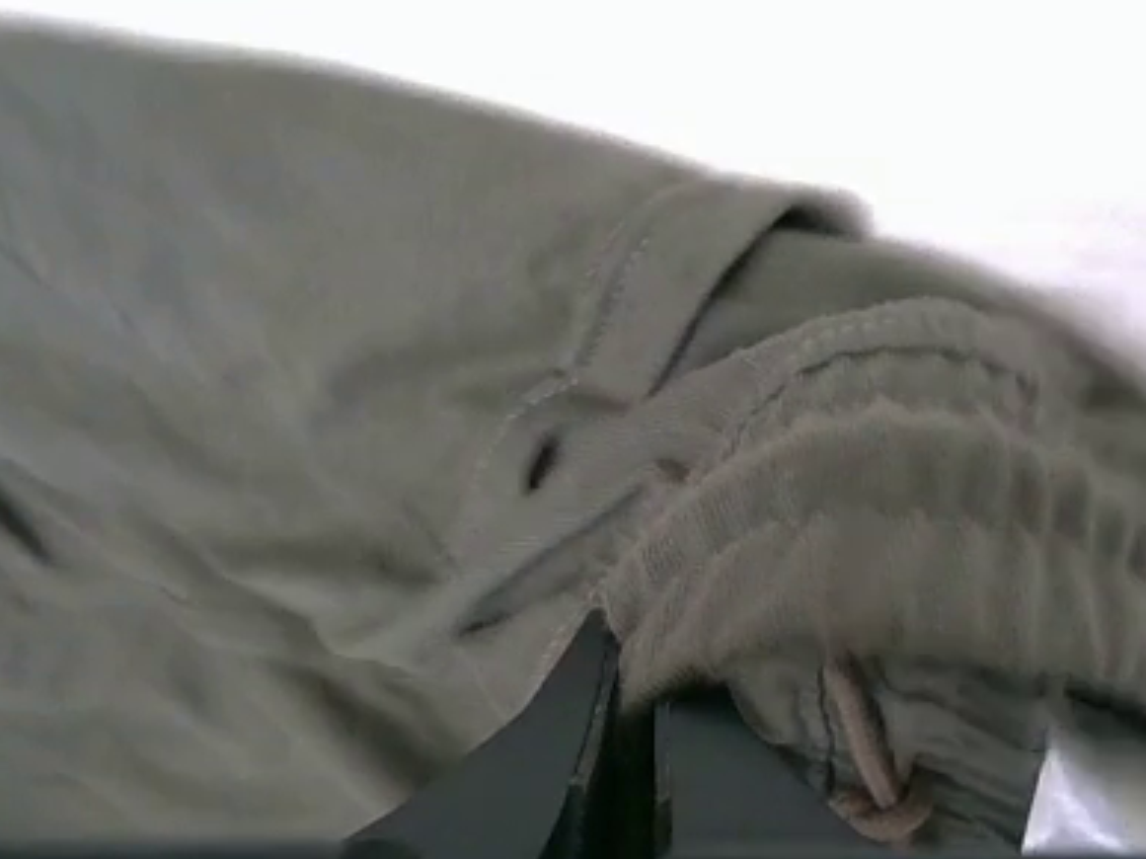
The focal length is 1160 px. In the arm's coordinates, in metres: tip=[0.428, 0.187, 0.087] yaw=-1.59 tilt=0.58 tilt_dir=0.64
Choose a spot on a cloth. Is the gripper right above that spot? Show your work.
Cloth: at (253, 392)
Where the gripper would land: (806, 448)
Error right in the picture: about -0.116 m
Error up in the picture: about -0.002 m
Picture right, in the arm's axes = (cos(yaw), sin(yaw)) = (cos(-1.59), sin(-1.59)) = (-0.019, -1.000)
Picture up, in the arm's axes = (-sin(yaw), cos(yaw)) = (1.000, -0.019)
Move = error right * picture right + error up * picture up = -0.116 * (-0.019, -1.000) + (-0.002) * (1.000, -0.019) = (0.000, 0.116) m
Target = tip + move = (0.428, 0.187) + (0.000, 0.116) = (0.428, 0.303) m
Distance to move = sqrt(0.000^2 + 0.116^2) = 0.116 m
Lined up (within 0.02 m)? 0.116 >= 0.02, so no
